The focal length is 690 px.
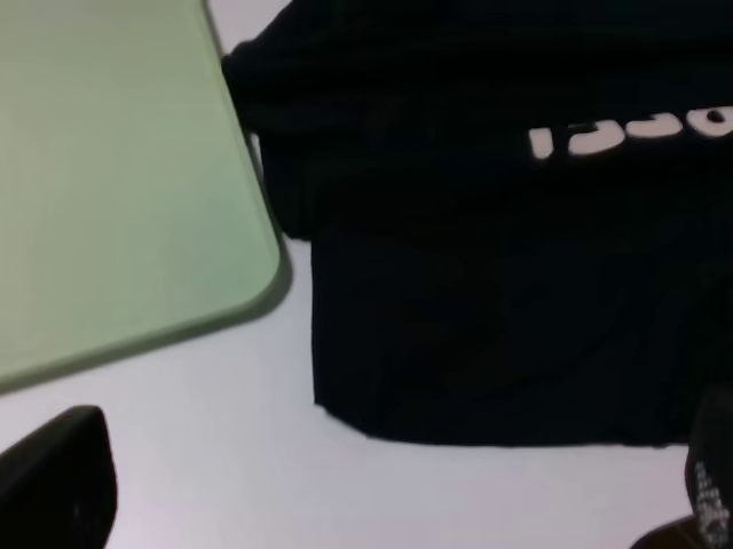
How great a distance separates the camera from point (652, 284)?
1.318 feet

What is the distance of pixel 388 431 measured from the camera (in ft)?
1.176

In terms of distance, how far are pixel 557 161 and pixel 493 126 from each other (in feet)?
0.160

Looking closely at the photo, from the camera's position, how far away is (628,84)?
1.565ft

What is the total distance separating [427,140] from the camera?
1.493 ft

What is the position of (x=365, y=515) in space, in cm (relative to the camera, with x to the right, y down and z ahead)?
(0.0, 11.7, 33.5)

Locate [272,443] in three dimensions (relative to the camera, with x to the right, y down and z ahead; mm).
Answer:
(-48, 88, 356)

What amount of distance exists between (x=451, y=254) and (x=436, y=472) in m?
0.127

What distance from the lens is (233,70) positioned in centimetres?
49.2

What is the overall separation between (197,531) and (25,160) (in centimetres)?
27.6

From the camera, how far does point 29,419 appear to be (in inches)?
14.43

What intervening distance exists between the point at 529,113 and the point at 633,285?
136 millimetres

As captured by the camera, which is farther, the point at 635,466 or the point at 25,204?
the point at 25,204

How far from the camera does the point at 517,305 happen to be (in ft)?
1.291

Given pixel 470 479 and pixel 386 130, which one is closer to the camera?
pixel 470 479

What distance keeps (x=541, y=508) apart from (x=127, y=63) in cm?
41.0

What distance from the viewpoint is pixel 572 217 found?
0.418 meters

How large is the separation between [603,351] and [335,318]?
0.493 ft

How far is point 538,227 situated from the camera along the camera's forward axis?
41.6cm

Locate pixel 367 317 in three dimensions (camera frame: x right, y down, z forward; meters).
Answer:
(0.001, 0.026, 0.393)
